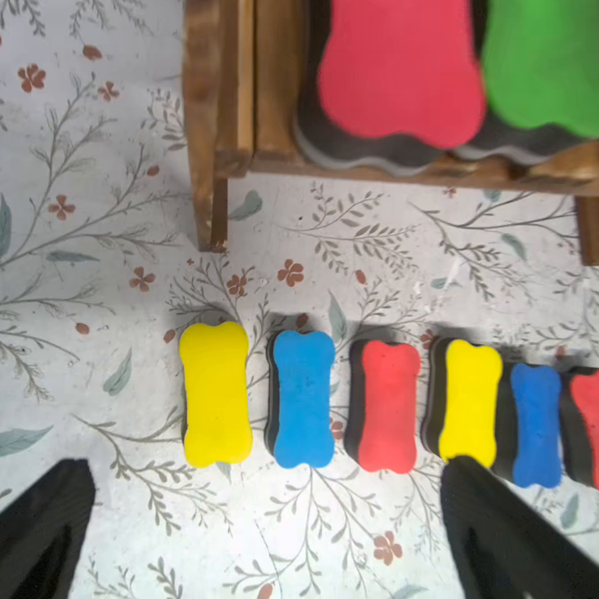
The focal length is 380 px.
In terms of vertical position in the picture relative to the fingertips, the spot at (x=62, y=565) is further down.
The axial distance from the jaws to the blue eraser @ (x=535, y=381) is 11.8 centimeters.
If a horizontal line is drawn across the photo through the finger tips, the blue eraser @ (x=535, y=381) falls above it.
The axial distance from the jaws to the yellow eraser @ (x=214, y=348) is 10.4 centimeters.
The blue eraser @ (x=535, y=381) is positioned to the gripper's right.
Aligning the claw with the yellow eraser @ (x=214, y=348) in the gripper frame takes 2.6 centimeters left and 4.6 centimeters down.
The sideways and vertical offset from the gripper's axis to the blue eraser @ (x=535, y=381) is 17.3 centimeters right and 8.1 centimeters down.
